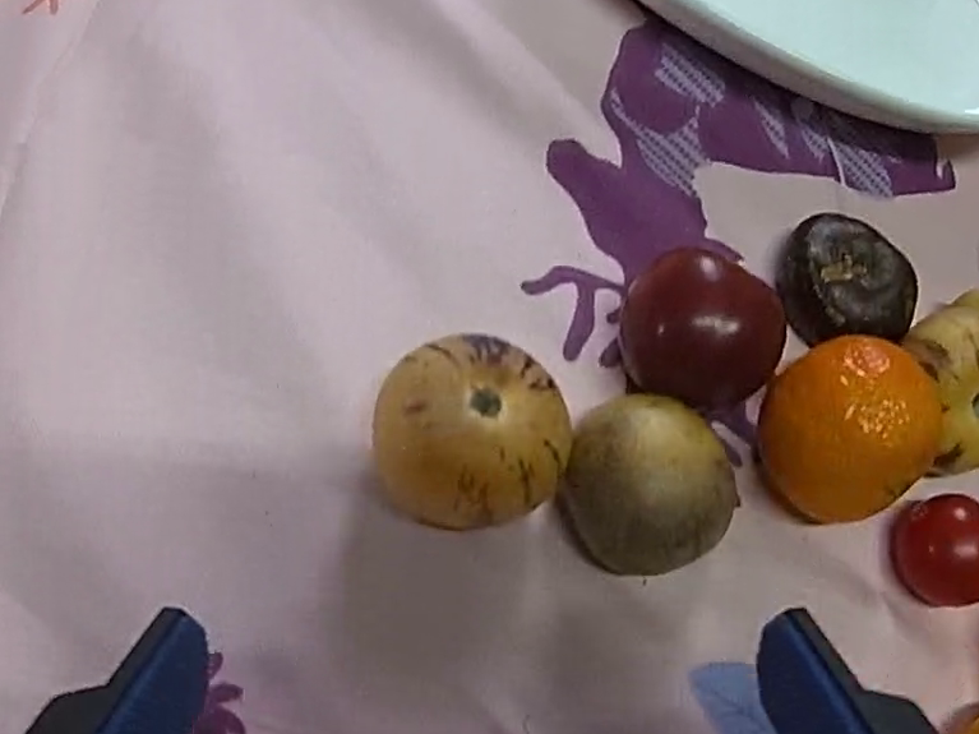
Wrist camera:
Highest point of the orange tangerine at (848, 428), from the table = 0.038 m
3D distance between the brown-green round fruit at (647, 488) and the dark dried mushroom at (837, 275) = 0.090 m
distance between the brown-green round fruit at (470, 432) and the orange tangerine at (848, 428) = 0.086 m
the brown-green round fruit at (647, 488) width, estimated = 0.037 m
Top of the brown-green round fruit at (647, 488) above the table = 0.026 m
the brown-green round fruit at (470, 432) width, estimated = 0.041 m
